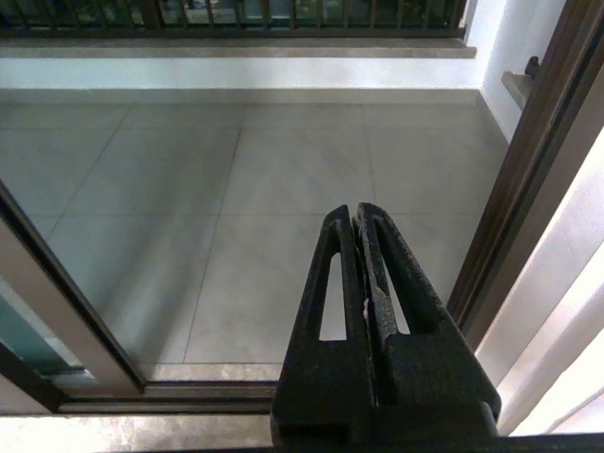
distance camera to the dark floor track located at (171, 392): 103 cm.
